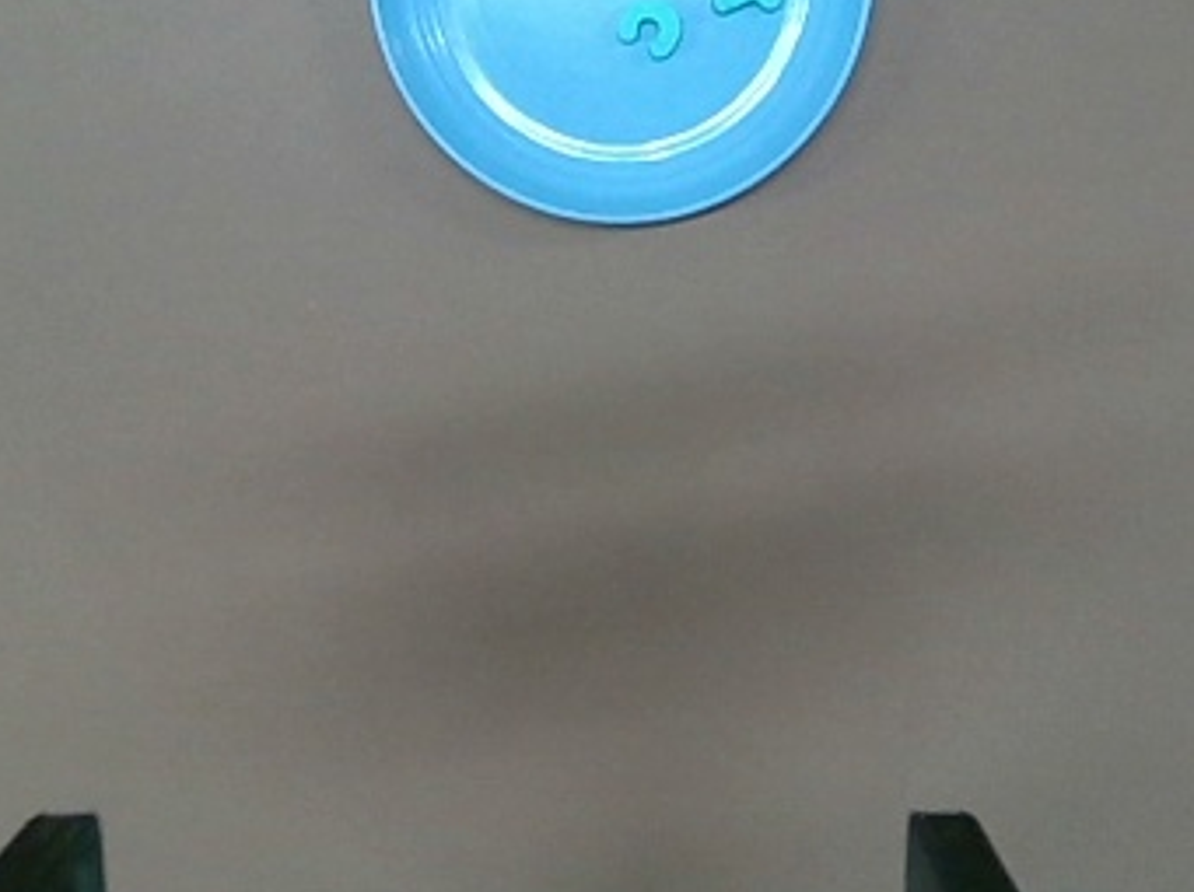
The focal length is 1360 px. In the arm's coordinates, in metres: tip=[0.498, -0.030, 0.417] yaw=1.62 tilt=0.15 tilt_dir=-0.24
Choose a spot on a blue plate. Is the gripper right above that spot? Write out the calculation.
Blue plate: at (551, 89)
Where the gripper would land: (613, 249)
Error right in the picture ≈ -0.024 m
Error up in the picture ≈ 0.067 m
Picture right, in the arm's axes = (cos(yaw), sin(yaw)) = (cos(1.62), sin(1.62)) = (-0.049, 0.999)
Picture up, in the arm's axes = (-sin(yaw), cos(yaw)) = (-0.999, -0.049)
Move = error right × picture right + error up × picture up = -0.024 × (-0.049, 0.999) + 0.067 × (-0.999, -0.049) = (-0.066, -0.027) m
New position = tip + move = (0.498, -0.030) + (-0.066, -0.027) = (0.432, -0.057) m
Distance to move = √((-0.066)² + (-0.027)²) = 0.071 m
Lined up (within 0.02 m)? 0.071 ≥ 0.02, so no
